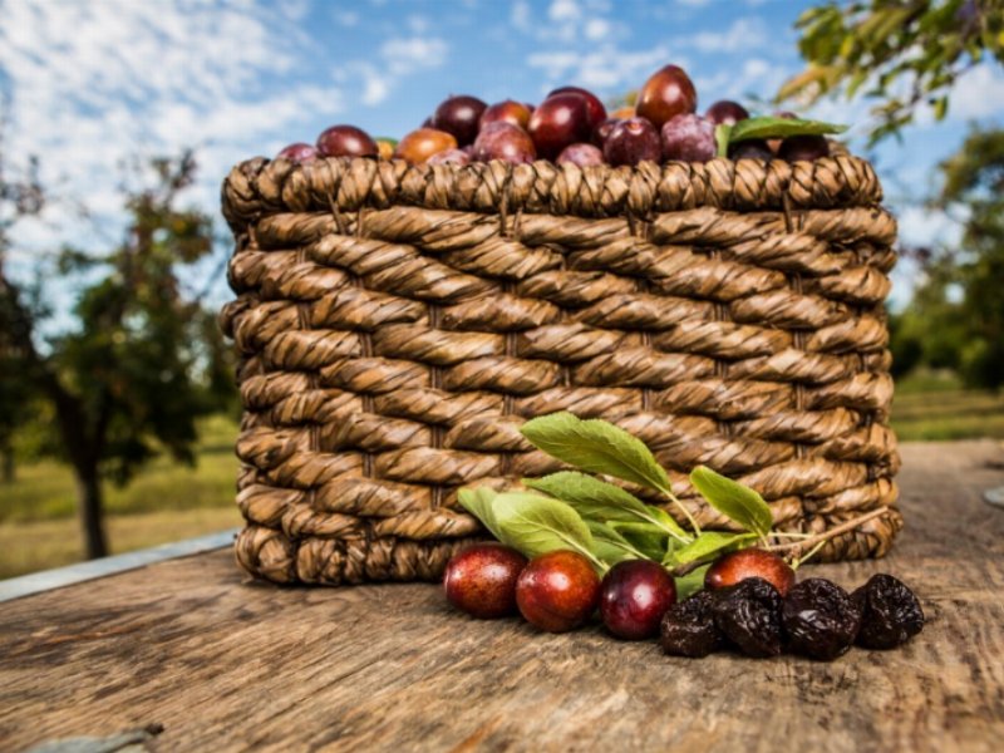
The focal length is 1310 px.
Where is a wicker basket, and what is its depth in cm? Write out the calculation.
Pixel: (544, 331)
Opposite edges: (242, 367), (880, 321)
Size in the image = √((880 − 242)² + (367 − 321)²) = 640 px
True size ≈ 35.9 cm
Depth = focal length × true size / size in the image = 1310 × 35.9 / 640 = 73.5 cm
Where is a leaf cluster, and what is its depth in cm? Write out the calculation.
Pixel: (613, 506)
Opposite edges: (464, 488), (771, 528)
Size in the image = √((771 − 464)² + (528 − 488)²) = 310 px
True size ≈ 15.8 cm
Depth = focal length × true size / size in the image = 1310 × 15.8 / 310 = 66.8 cm
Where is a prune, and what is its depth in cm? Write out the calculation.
Pixel: (820, 619)
Opposite edges: (800, 582), (838, 655)
Size in the image = √((838 − 800)² + (655 − 582)²) = 82 px
True size ≈ 3.6 cm
Depth = focal length × true size / size in the image = 1310 × 3.6 / 82 = 57.5 cm
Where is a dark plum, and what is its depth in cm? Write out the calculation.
Pixel: (749, 569)
Opposite edges: (708, 570), (793, 570)
Size in the image = 793 − 708 = 85 px
True size ≈ 4.2 cm
Depth = focal length × true size / size in the image = 1310 × 4.2 / 85 = 64.7 cm
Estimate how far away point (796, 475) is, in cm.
74.4
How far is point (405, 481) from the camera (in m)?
0.732
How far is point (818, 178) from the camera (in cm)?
73.7
